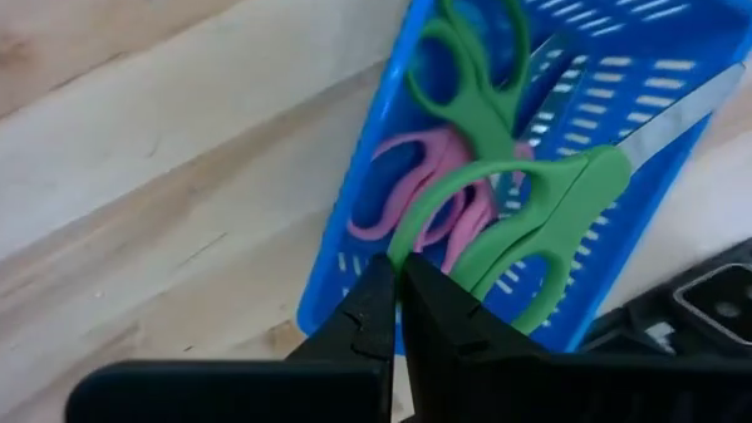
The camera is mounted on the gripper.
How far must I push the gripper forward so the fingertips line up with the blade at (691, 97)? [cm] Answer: approx. 3.2 cm
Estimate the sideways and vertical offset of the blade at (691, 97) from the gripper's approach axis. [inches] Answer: right by 3.7 in; up by 1.7 in
